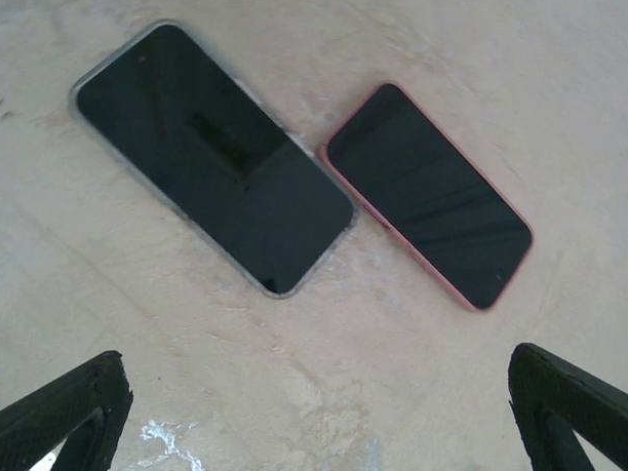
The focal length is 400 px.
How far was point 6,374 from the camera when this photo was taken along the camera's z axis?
184 mm

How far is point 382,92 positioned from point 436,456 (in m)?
0.22

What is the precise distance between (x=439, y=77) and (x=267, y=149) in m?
0.13

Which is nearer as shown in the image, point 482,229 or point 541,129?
point 482,229

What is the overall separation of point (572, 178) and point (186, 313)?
0.29 meters

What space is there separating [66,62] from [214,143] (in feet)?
0.28

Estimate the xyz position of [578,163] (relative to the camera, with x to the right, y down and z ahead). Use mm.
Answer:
(199, -54, 299)

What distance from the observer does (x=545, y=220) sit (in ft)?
0.94

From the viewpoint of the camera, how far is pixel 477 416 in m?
0.26

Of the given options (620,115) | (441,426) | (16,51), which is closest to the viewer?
(16,51)

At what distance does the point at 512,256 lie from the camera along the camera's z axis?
0.26 m

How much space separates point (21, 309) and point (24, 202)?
0.05 m

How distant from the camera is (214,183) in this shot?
0.21 m

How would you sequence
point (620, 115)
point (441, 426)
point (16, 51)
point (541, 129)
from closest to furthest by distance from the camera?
point (16, 51)
point (441, 426)
point (541, 129)
point (620, 115)

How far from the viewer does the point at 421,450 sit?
0.796 feet

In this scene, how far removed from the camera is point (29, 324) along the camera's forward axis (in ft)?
0.61

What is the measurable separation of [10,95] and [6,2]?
4.8cm

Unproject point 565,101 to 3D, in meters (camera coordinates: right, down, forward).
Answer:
(0.191, -0.102, 0.300)

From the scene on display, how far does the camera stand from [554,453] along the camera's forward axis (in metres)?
0.08

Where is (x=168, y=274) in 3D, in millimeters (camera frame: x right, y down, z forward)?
(-76, 20, 208)

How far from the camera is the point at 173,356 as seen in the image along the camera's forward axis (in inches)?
8.09

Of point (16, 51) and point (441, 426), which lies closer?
point (16, 51)

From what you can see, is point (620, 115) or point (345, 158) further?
point (620, 115)
